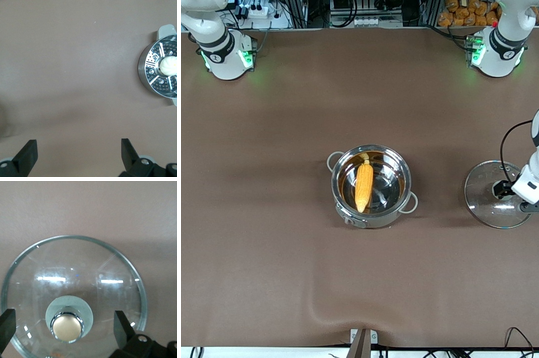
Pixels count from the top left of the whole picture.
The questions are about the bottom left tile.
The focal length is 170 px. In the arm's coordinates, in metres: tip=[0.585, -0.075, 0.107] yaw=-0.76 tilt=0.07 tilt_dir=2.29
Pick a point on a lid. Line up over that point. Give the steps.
Lid: pixel (74, 276)
Spot straight below the gripper: (72, 294)
Gap right in the image ~ 0.001 m
Gap up in the image ~ 0.020 m
Image right, in the arm's axes = (cos(yaw), sin(yaw)) = (cos(-0.76), sin(-0.76)) = (0.725, -0.689)
Image up, in the arm's axes = (-sin(yaw), cos(yaw)) = (0.689, 0.725)
Move = gap right * image right + gap up * image up = 0.001 * (0.725, -0.689) + 0.020 * (0.689, 0.725) = (0.015, 0.014) m
Goal = tip + move = (0.585, -0.075) + (0.015, 0.014) = (0.600, -0.061) m
Distance to move = sqrt(0.015**2 + 0.014**2) = 0.021 m
Lined up before the move (within 0.02 m)? 0.021 >= 0.02, so no
